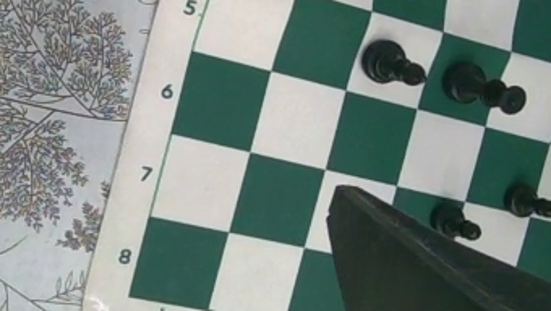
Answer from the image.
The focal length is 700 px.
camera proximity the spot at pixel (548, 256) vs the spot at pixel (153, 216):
spot at pixel (153, 216)
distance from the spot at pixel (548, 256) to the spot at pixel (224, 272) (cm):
16.6
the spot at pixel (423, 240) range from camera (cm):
11.5
